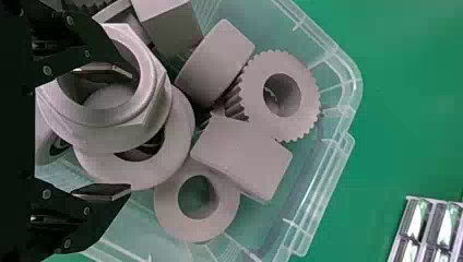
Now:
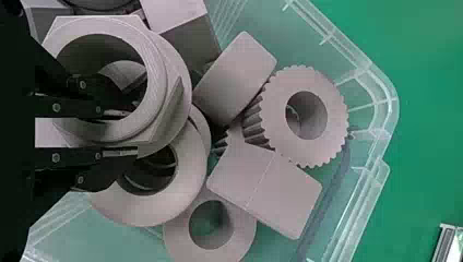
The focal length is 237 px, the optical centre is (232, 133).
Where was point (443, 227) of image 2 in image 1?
[409, 199]
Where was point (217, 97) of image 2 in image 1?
[201, 80]
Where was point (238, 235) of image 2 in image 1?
[223, 206]
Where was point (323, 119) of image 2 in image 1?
[297, 99]
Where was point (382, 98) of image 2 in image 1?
[348, 79]
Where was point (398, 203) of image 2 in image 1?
[369, 178]
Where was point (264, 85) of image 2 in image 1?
[244, 68]
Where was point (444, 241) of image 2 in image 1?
[409, 211]
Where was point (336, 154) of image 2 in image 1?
[310, 130]
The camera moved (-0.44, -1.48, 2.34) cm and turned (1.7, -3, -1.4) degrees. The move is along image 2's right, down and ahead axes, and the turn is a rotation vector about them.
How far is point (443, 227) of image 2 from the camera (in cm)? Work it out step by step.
Same point in image 1: (409, 199)
Lens distortion: small
Corrected for the turn = (409, 199) rotated by (-1.7, 3, 1.4) degrees = (429, 214)
Disparity in x = 429 - 443 = -14 px
Pixels from centre = 429 - 232 = 197 px
Depth = (focal length * move right - pixels from centre * move ahead) / disparity = (237 * (-0.44) - 197 * 2.34) / (-14) = (-104.28 - 460.98) / (-14) = -565.26 / (-14) = 40.4 cm
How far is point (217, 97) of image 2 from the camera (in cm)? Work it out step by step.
Same point in image 1: (201, 80)
Lens distortion: small
Corrected for the turn = (201, 80) rotated by (-1.7, 3, 1.4) degrees = (215, 87)
Disparity in y = 87 - 97 = -10 px
Pixels from centre = 87 - 133 = -46 px
Depth = (focal length * move down - pixels from centre * move ahead) / disparity = (237 * (-1.48) - (-46) * 2.34) / (-10) = (-350.76 - (-107.64)) / (-10) = -243.12 / (-10) = 24.3 cm
